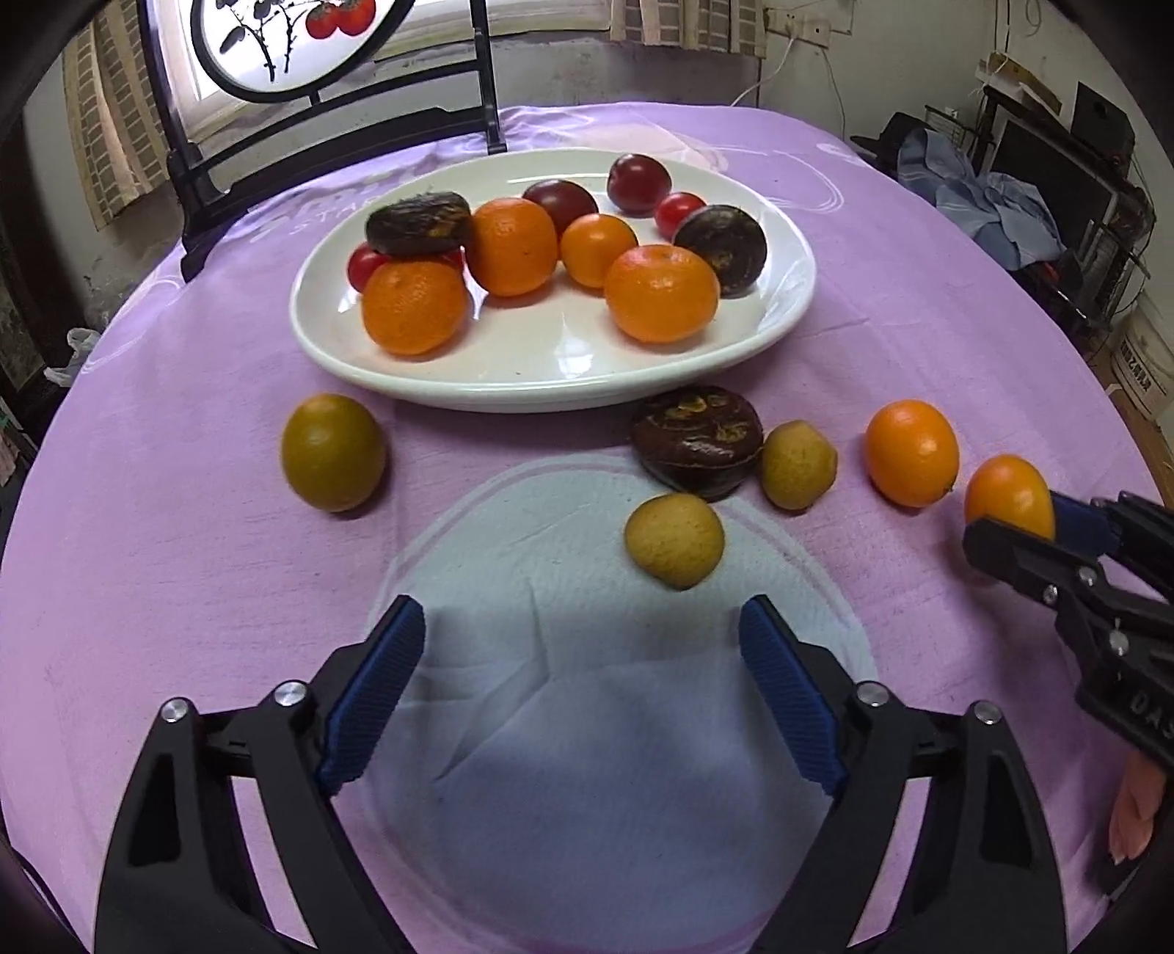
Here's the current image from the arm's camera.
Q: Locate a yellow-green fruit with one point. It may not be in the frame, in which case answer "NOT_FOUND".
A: (798, 464)
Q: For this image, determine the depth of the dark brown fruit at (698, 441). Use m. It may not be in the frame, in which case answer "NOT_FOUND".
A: 0.129 meters
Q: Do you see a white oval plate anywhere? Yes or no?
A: yes
